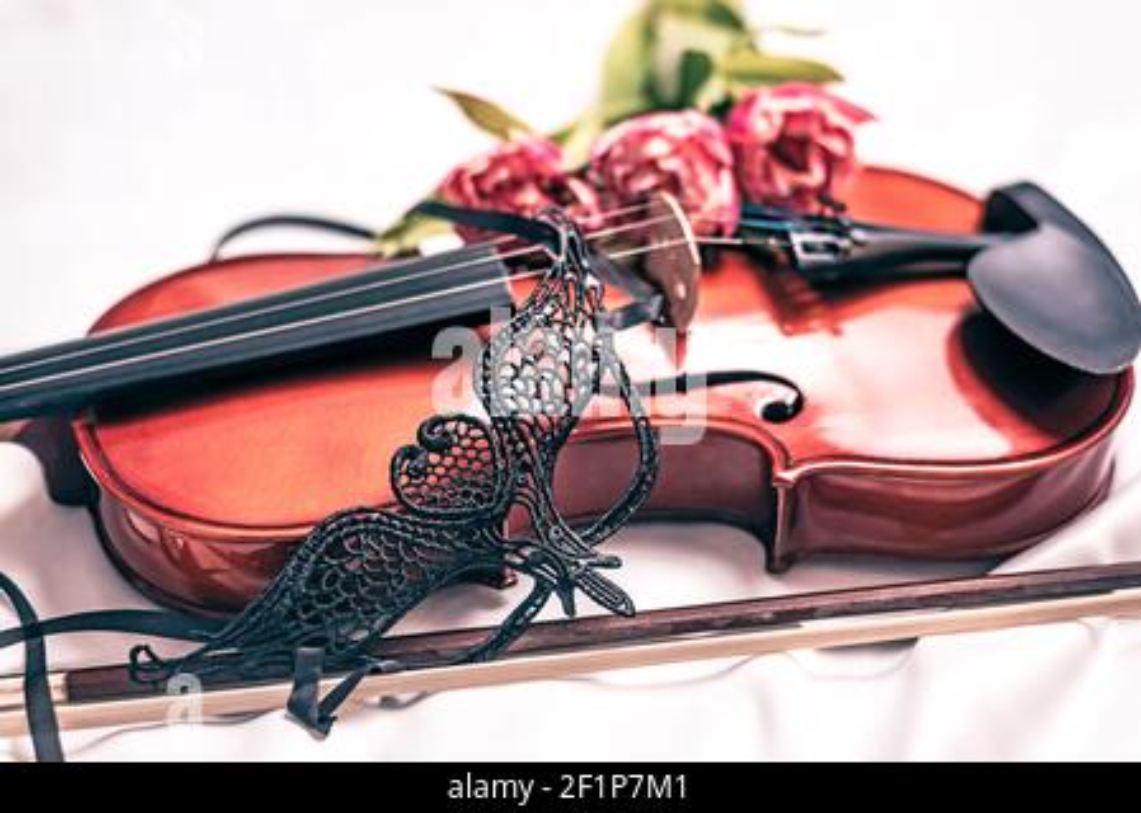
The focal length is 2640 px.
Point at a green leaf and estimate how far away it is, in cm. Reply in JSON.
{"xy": [776, 69], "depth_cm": 100.7}
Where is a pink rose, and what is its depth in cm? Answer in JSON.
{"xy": [519, 184], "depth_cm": 98.1}
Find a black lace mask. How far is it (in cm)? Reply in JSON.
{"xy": [453, 506], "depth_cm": 84.4}
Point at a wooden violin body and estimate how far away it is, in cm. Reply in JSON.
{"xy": [796, 483], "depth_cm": 88.5}
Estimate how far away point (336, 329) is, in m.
0.904
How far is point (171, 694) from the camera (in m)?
0.848
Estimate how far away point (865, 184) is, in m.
1.021
